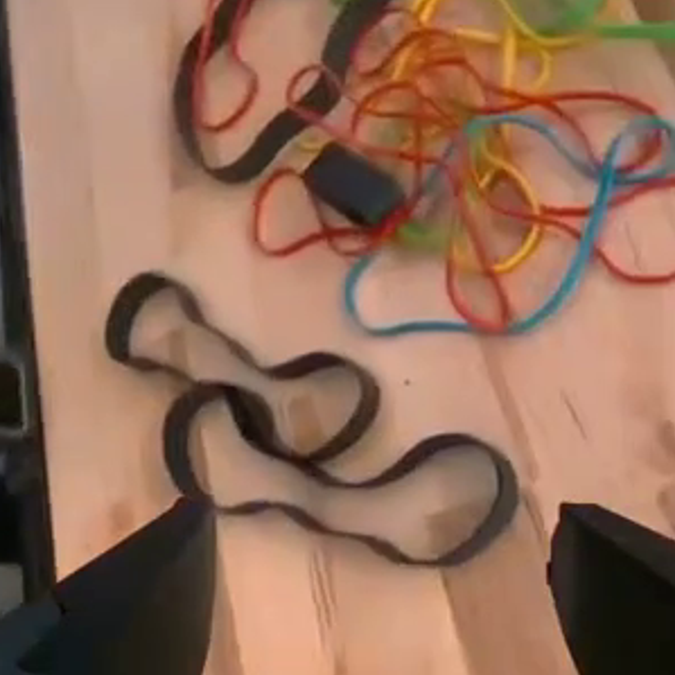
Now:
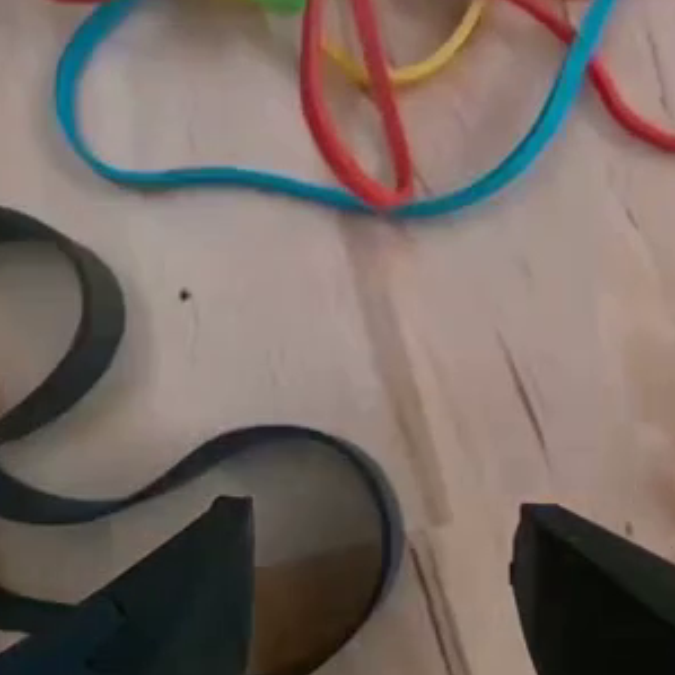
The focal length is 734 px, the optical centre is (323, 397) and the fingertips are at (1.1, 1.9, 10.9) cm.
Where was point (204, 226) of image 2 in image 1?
[414, 349]
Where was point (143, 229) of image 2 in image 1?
[386, 354]
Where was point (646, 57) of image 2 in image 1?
[625, 238]
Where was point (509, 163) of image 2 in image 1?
[555, 300]
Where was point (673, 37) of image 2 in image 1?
[638, 226]
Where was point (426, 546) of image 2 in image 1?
[530, 492]
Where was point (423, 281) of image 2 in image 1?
[518, 363]
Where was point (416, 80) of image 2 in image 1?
[510, 267]
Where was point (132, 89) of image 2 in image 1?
[378, 290]
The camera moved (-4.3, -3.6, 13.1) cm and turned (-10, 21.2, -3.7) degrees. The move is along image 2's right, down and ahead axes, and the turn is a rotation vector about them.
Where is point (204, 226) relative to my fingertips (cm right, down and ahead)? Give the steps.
In image 1: (414, 349)
Lens distortion: small
Without the rotation = (414, 349) rotated by (10, -21.2, 3.7) degrees = (144, 211)
Disparity in x = 144 − 204 = -60 px
Pixels from centre = 144 − 323 = -179 px
Depth = (focal length × move right − pixels from centre × move ahead) / disparity = (734 × (-4.3) − (-179) × 13.1) / (-60) = (-3156.2 − (-2344.9)) / (-60) = -811.3 / (-60) = 13.5 cm
Right of the camera = (x − centre x) × depth / focal length = (204 − 323) × 13.5 / 734 = -2.2 cm
Down from the camera = (y − centre y) × depth / focal length = (226 − 397) × 13.5 / 734 = -3.1 cm
Offset = (right, down, depth) − fingertips = (-2.2, -3.1, 13.5) − (1.1, 1.9, 10.9) = (-3.3, -5.0, 2.6) cm
Between the fingers? no
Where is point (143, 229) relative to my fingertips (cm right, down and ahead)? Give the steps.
In image 1: (386, 354)
Lens distortion: small
Without the rotation = (386, 354) rotated by (10, -21.2, 3.7) degrees = (113, 212)
Disparity in x = 113 − 143 = -30 px
Pixels from centre = 113 − 323 = -210 px
Depth = (focal length × move right − pixels from centre × move ahead) / disparity = (734 × (-4.3) − (-210) × 13.1) / (-30) = (-3156.2 − (-2751)) / (-30) = -405.2 / (-30) = 13.5 cm
Right of the camera = (x − centre x) × depth / focal length = (143 − 323) × 13.5 / 734 = -3.3 cm
Down from the camera = (y − centre y) × depth / focal length = (229 − 397) × 13.5 / 734 = -3.1 cm
Offset = (right, down, depth) − fingertips = (-3.3, -3.1, 13.5) − (1.1, 1.9, 10.9) = (-4.4, -5.0, 2.6) cm
Between the fingers? no
